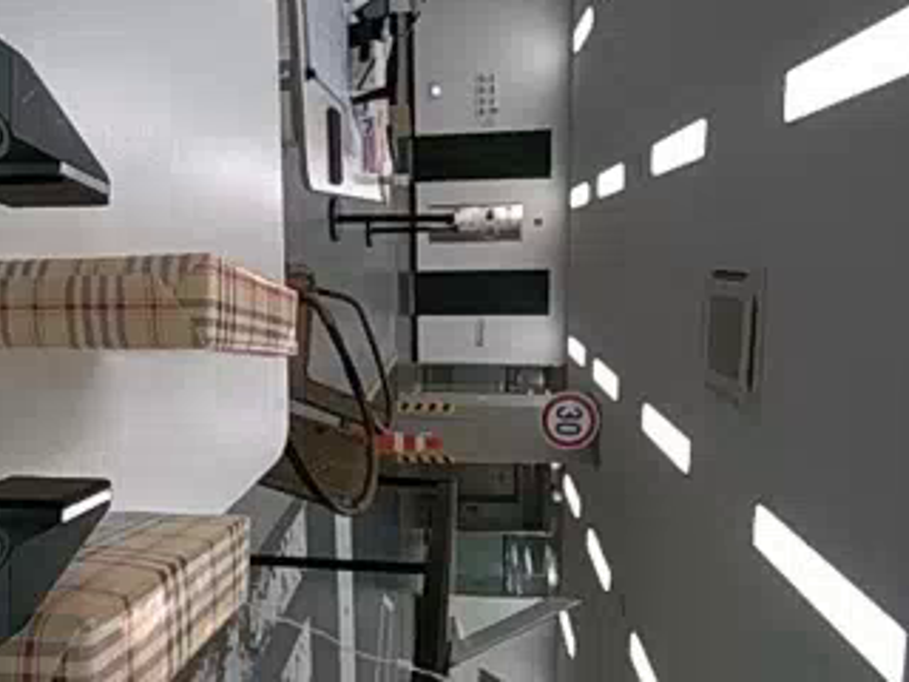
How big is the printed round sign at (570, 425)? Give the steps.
Real span ~ 45.0 cm
Endpoints: (570, 393), (570, 450)
Apparent span = 450 - 393 = 57 px
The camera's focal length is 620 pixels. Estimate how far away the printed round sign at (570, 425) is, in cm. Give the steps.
Depth = focal length * real span / apparent span = 620 * 45.0 / 57 = 489.5 cm
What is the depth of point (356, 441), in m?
1.706
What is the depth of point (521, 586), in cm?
998.7
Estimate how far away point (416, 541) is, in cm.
927.4
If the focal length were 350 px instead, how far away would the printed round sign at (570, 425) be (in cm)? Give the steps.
Depth = focal length * real span / apparent span = 350 * 45.0 / 57 = 276.3 cm
